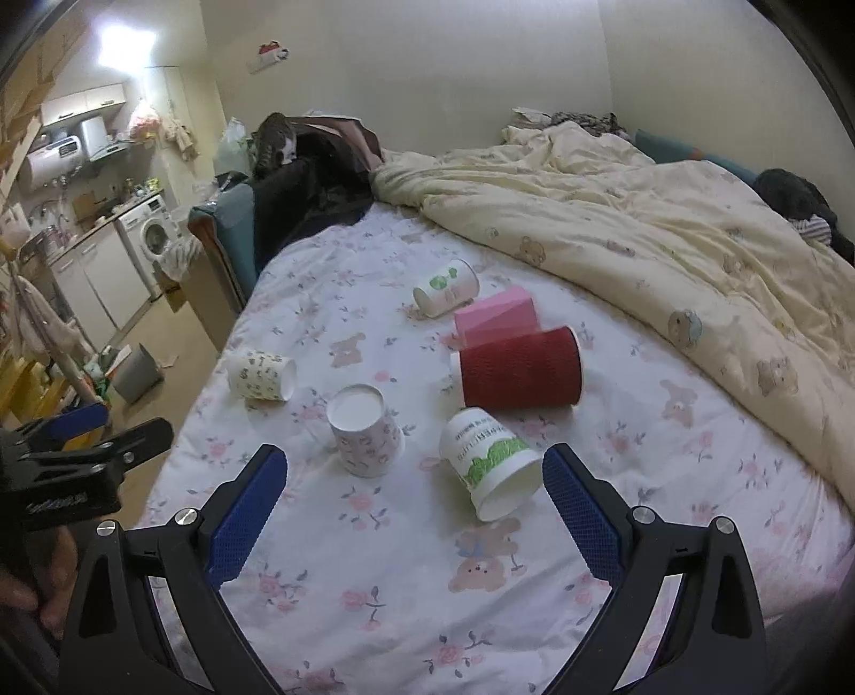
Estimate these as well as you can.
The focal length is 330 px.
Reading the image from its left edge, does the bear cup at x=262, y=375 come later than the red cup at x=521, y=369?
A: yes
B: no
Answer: B
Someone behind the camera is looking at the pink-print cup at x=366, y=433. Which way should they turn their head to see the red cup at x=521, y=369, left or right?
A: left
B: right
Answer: B
